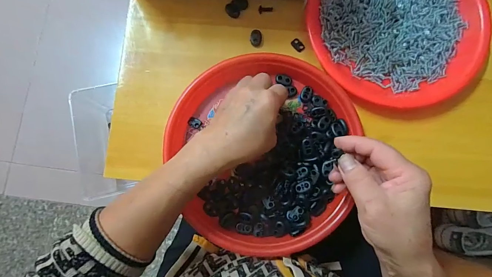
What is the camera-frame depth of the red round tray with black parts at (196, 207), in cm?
33.0
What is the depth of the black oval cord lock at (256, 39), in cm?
36.0
